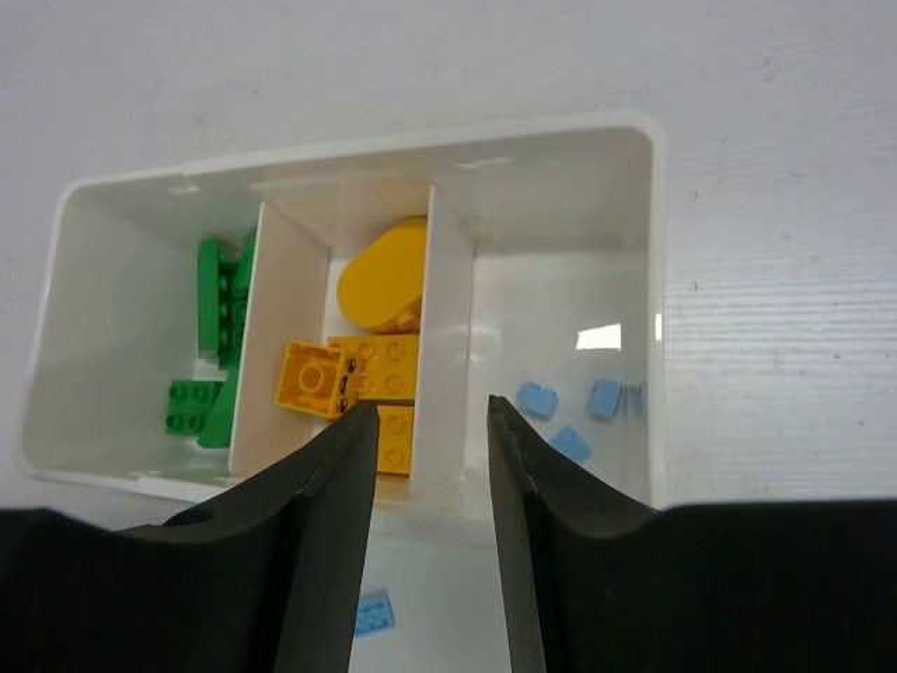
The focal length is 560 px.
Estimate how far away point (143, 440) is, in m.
0.301
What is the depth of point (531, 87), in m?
0.298
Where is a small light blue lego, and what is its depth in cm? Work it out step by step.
Pixel: (537, 400)
Opposite edges: (517, 393), (555, 406)
Size in the image = √((555 − 517)² + (406 − 393)²) = 40 px
Physical size ≈ 1.9 cm
Distance = focal length × physical size / size in the image = 560 × 1.9 / 40 = 26.6 cm
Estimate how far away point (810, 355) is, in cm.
23.4
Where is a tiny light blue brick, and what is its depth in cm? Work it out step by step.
Pixel: (606, 393)
Opposite edges: (600, 415), (610, 379)
Size in the image = √((610 − 600)² + (415 − 379)²) = 37 px
Physical size ≈ 1.6 cm
Distance = focal length × physical size / size in the image = 560 × 1.6 / 37 = 24.2 cm
